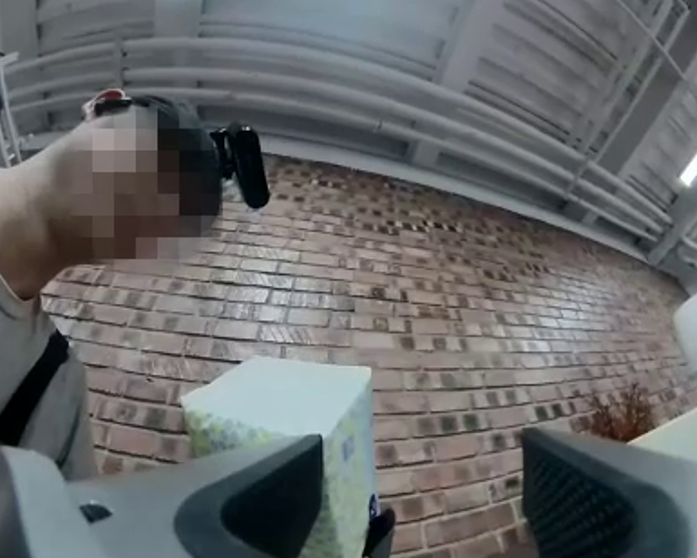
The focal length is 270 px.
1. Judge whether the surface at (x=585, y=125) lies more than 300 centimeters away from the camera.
No
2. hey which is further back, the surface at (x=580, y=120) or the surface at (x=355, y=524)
The surface at (x=580, y=120)
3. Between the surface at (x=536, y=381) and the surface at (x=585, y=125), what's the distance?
Approximately 211.6 centimeters
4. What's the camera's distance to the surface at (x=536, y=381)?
Approximately 66.8 centimeters
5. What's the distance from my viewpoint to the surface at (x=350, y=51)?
Approximately 137.4 centimeters
